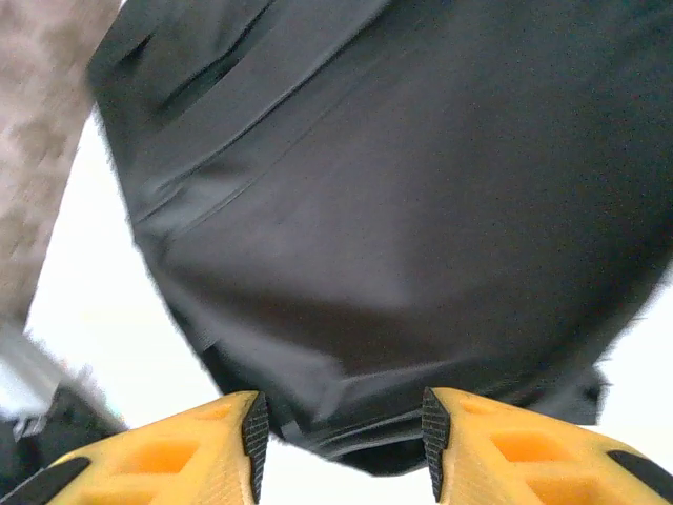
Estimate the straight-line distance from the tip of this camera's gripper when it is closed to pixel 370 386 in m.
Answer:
0.076

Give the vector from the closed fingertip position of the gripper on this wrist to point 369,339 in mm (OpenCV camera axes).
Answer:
(12, 1, 82)

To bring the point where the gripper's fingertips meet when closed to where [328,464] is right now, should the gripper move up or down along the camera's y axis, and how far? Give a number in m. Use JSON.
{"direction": "down", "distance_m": 0.116}

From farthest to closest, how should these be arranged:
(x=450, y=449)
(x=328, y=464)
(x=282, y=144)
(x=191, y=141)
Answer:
1. (x=328, y=464)
2. (x=191, y=141)
3. (x=282, y=144)
4. (x=450, y=449)

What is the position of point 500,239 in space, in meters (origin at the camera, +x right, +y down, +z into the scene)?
(0.065, -0.005, 0.166)

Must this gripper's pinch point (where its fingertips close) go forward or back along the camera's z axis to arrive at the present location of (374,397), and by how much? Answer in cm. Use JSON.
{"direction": "forward", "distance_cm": 7.2}

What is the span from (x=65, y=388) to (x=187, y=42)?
1.424 feet

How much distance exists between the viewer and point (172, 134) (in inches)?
9.93

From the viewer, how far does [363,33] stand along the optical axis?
0.208 m

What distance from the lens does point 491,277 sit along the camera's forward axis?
0.538 ft

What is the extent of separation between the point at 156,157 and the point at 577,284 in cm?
23.8

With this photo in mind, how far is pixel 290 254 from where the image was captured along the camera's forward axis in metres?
0.209

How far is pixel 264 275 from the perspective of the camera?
21.1cm

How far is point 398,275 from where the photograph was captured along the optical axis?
0.593 feet

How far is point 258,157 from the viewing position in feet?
0.745

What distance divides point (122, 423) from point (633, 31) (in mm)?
509

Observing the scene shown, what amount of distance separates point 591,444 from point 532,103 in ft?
0.505

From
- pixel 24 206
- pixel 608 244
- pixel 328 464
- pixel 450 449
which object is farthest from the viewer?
pixel 24 206

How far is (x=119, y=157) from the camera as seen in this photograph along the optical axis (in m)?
0.280

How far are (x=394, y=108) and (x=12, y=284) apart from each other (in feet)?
2.195

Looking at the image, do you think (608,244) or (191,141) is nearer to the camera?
(608,244)

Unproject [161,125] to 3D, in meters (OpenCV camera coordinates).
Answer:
(-0.116, -0.082, 0.265)

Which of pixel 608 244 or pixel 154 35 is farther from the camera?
pixel 154 35

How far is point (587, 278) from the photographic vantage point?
0.148 meters

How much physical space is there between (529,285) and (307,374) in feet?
0.325

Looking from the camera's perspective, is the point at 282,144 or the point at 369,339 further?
the point at 282,144

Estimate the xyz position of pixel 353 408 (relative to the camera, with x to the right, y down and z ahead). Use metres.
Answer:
(0.006, 0.064, 0.169)
